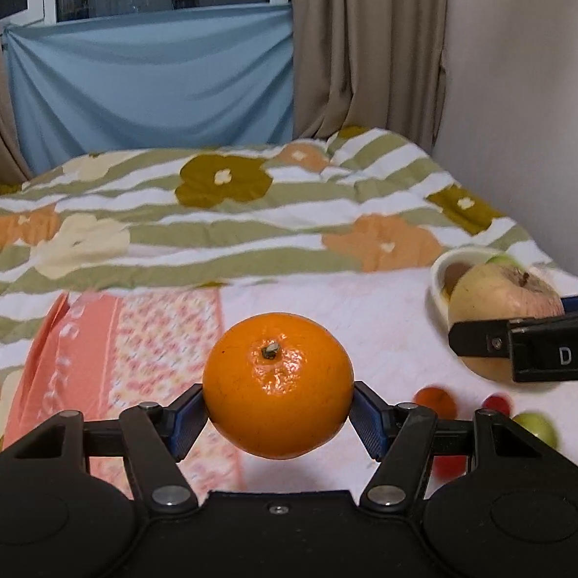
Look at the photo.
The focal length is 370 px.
1. Would pulling the apple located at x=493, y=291 toward the small orange located at x=278, y=377 mean dragging it to the right in the image?
no
2. Pushing the small orange located at x=278, y=377 over toward the apple: left or right, camera view?
right
